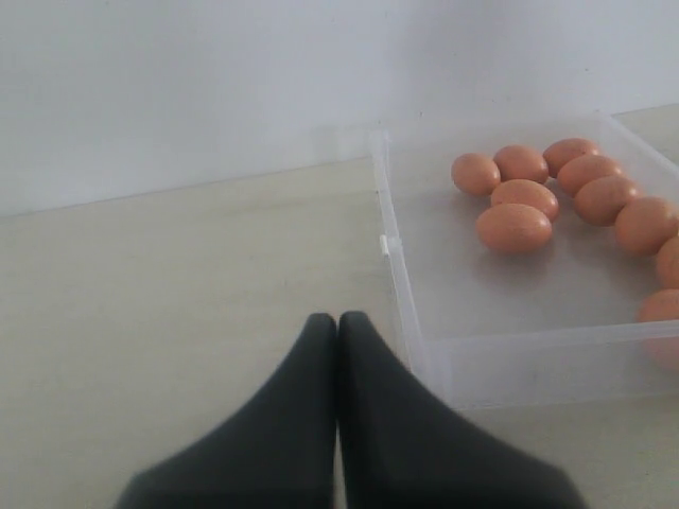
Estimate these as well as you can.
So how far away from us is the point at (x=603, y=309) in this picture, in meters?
Roughly 0.334 meters from the viewpoint.
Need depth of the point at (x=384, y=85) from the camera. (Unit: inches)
About 21.1 inches.
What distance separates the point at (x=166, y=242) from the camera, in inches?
Around 18.9 inches.
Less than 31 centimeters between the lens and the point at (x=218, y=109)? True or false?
false
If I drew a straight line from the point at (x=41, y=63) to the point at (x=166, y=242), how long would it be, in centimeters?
Best guess: 19.9 centimeters.
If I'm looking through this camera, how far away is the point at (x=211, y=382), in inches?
Somewhere near 12.7 inches.
